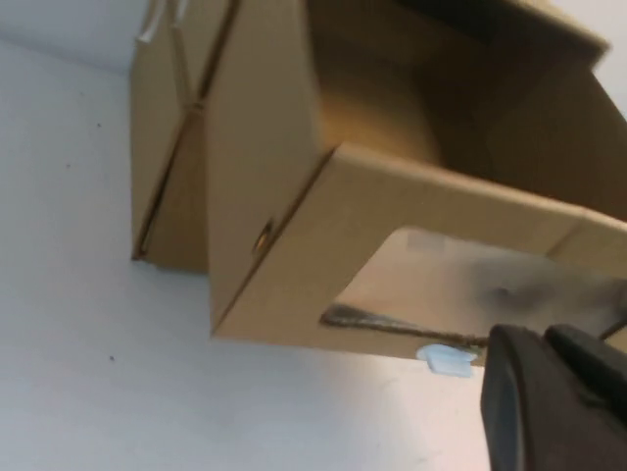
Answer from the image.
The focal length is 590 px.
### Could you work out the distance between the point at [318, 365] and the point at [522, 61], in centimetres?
28.2 cm

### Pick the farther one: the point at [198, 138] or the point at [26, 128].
the point at [26, 128]

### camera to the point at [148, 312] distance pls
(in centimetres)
42.9 cm

